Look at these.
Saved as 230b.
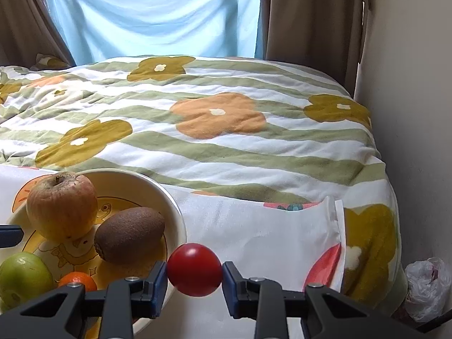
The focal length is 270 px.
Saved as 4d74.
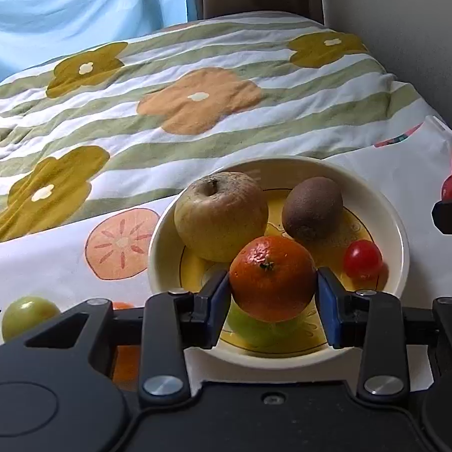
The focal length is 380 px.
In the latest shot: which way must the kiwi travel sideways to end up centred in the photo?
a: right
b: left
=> b
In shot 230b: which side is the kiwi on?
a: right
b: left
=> b
